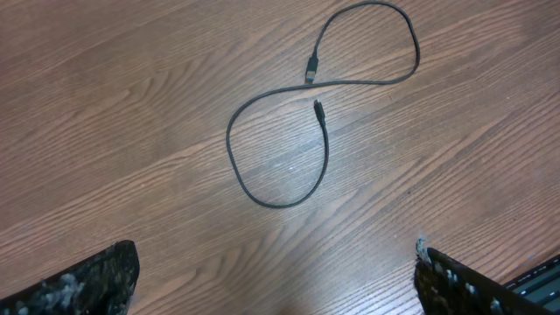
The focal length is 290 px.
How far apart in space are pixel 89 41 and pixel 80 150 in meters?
0.172

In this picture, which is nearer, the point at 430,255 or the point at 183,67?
the point at 430,255

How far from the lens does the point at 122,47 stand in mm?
439

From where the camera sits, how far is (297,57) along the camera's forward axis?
438 millimetres

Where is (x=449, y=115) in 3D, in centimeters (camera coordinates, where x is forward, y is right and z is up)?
(42.6, 25.4, 6.5)

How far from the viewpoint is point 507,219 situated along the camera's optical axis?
0.404 m

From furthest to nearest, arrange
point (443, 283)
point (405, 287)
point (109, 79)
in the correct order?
point (109, 79), point (405, 287), point (443, 283)

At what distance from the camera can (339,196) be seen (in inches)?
16.05

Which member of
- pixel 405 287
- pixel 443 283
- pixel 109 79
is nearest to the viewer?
pixel 443 283

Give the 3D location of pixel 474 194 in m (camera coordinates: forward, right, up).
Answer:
(0.409, 0.281, -0.053)

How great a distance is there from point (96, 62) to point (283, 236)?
388mm

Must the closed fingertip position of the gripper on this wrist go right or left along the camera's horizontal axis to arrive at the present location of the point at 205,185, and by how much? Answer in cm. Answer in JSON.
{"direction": "left", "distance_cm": 10.8}

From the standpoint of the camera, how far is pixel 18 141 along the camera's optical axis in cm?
41.6

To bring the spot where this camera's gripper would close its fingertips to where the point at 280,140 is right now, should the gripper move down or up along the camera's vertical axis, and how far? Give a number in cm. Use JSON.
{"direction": "up", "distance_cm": 5.9}

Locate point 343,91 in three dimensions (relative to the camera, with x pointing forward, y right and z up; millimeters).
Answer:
(430, 95, 100)

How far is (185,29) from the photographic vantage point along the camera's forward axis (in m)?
0.444

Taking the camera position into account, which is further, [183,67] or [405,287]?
[183,67]

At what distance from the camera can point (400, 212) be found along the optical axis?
0.405 meters

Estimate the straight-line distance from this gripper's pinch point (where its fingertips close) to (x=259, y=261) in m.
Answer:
0.320

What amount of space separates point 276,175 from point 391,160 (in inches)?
6.66

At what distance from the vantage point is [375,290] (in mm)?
390

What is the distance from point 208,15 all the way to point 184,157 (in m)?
0.228

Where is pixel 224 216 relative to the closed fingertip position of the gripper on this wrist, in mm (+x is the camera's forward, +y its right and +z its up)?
(307, -79, -49)

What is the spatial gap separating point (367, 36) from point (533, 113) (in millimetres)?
276

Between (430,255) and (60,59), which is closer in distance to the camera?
(430,255)

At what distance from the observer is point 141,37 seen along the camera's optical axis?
1.448ft

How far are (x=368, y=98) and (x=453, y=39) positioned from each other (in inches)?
6.70
